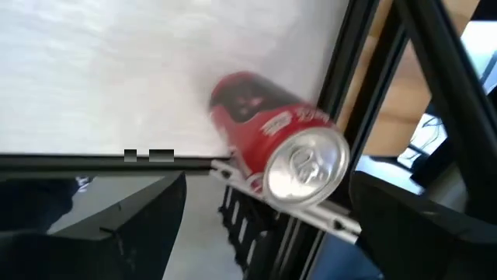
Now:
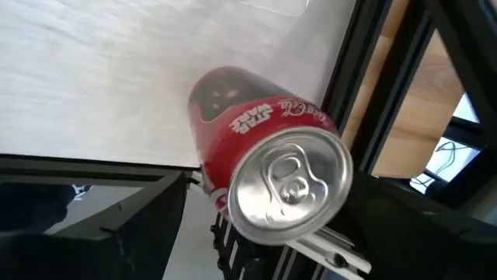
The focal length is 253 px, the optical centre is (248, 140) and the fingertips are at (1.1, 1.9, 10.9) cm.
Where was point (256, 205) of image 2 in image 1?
[282, 184]
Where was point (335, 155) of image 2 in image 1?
[336, 148]
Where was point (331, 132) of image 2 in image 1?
[333, 130]
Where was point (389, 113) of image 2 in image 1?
[374, 106]
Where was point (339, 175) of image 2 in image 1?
[338, 162]
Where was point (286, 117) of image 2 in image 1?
[302, 122]
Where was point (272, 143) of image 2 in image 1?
[293, 141]
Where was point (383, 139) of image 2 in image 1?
[370, 127]
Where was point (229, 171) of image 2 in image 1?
[264, 162]
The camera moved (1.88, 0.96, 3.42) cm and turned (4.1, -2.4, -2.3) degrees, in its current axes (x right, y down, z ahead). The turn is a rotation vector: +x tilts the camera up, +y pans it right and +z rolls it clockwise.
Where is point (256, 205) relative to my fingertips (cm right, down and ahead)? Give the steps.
In image 1: (282, 184)
Lens distortion: small
With the camera's turn undone = (282, 184) rotated by (-4.1, 2.4, 2.3) degrees = (291, 205)
Disparity in x = 291 - 256 = 35 px
Pixels from centre = 291 - 248 = 43 px
Depth = (focal length * move right - pixels from centre * move ahead) / disparity = (253 * 1.88 - 43 * 3.42) / 35 = (475.64 - 147.06) / 35 = 328.58 / 35 = 9.4 cm
Right of the camera = (x - centre x) * depth / focal length = (256 - 248) * 9.4 / 253 = 0.3 cm
Down from the camera = (y - centre y) * depth / focal length = (205 - 140) * 9.4 / 253 = 2.4 cm
From the fingertips = (right, down, depth) - fingertips = (0.3, 2.4, 9.4) - (1.1, 1.9, 10.9) = (-0.8, 0.5, -1.5) cm
Would closing now pinch that exact spot? yes
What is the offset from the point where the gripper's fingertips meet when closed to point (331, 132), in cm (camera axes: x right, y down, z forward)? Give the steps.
In image 1: (333, 130)
Lens distortion: small
With the camera's turn undone = (333, 130) rotated by (-4.1, 2.4, 2.3) degrees = (345, 152)
Disparity in y = 152 - 132 = 20 px
Pixels from centre = 152 - 140 = 12 px
Depth = (focal length * move down - pixels from centre * move ahead) / disparity = (253 * 0.96 - 12 * 3.42) / 20 = (242.88 - 41.04) / 20 = 201.84 / 20 = 10.1 cm
Right of the camera = (x - centre x) * depth / focal length = (331 - 248) * 10.1 / 253 = 3.3 cm
Down from the camera = (y - centre y) * depth / focal length = (132 - 140) * 10.1 / 253 = -0.3 cm
From the fingertips = (right, down, depth) - fingertips = (3.3, -0.3, 10.1) - (1.1, 1.9, 10.9) = (2.2, -2.2, -0.8) cm
Would closing now pinch that exact spot? no
